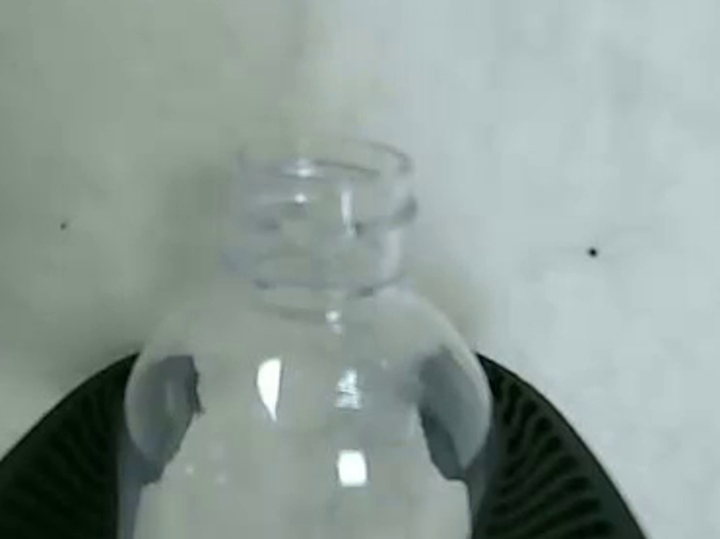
the surface at (373, 322) distance from viewpoint (centimetres) = 12.0
the surface at (635, 161) distance from viewpoint (centimetres) = 11.4
the surface at (330, 173) distance from viewpoint (centimetres) = 11.3
the surface at (515, 322) distance from viewpoint (centimetres) = 12.4
